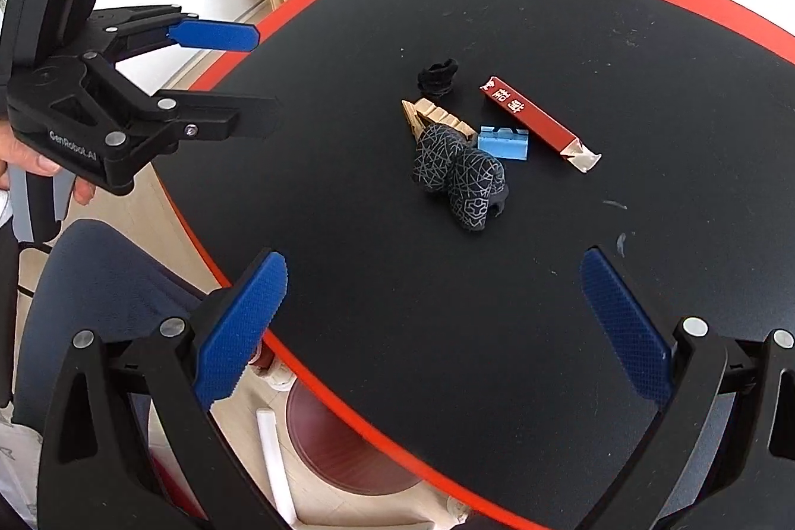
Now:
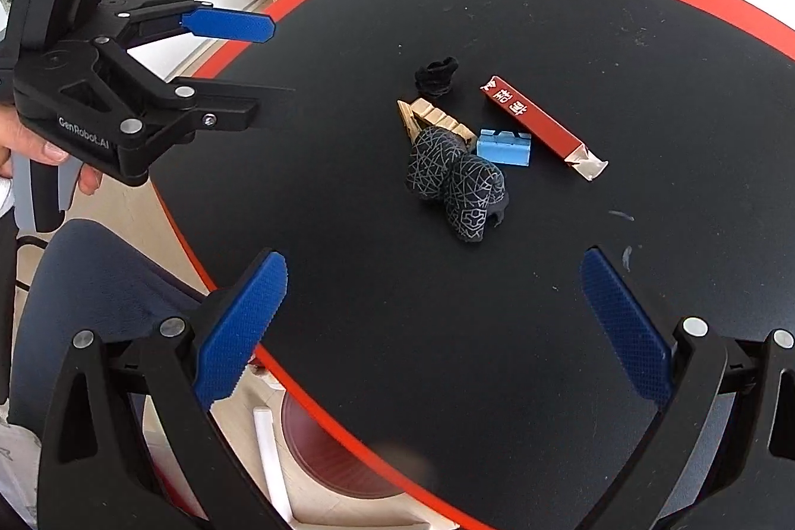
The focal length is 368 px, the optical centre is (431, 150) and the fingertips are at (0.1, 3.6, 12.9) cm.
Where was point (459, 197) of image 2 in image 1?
[463, 187]
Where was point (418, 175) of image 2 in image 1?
[424, 168]
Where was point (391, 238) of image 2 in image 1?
[398, 229]
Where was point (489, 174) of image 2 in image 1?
[491, 165]
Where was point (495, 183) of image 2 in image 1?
[496, 174]
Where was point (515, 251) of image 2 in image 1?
[515, 244]
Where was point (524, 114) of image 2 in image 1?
[522, 112]
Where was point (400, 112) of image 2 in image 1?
[405, 111]
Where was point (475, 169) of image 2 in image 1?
[477, 161]
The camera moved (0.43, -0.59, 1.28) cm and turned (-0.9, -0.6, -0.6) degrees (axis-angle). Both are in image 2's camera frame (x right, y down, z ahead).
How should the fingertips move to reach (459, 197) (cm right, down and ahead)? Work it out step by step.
Same point in image 1: (463, 187)
Lens distortion: small
With the camera's turn undone = (463, 187) rotated by (0.9, 0.6, 0.6) degrees = (466, 182)
Disparity in y = 182 - 197 = -15 px
Pixels from centre = 182 - 150 = 32 px
Depth = (focal length · move down - pixels from centre · move ahead) / disparity = (368 · (-0.59) - 32 · 1.28) / (-15) = (-217.12 - 40.96) / (-15) = -258.08 / (-15) = 17.2 cm
Right of the camera = (x - centre x) · depth / focal length = (459 - 431) · 17.2 / 368 = 1.3 cm
Down from the camera = (y - centre y) · depth / focal length = (197 - 150) · 17.2 / 368 = 2.2 cm
Offset = (right, down, depth) - fingertips = (1.3, 2.2, 17.2) - (0.1, 3.6, 12.9) = (1.2, -1.4, 4.3) cm
Is that point where the fingertips would close? no
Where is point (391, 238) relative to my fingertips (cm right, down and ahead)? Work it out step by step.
Same point in image 1: (398, 229)
Lens distortion: too large to triangulate
Depth by eye ≈ 20.2 cm
Right of the camera ≈ -2.2 cm
Down from the camera ≈ 5.0 cm
Offset = (right, down, depth) - fingertips = (-2.2, 5.0, 20.2) - (0.1, 3.6, 12.9) = (-2.3, 1.4, 7.3) cm
Is that point where the fingertips would close? no
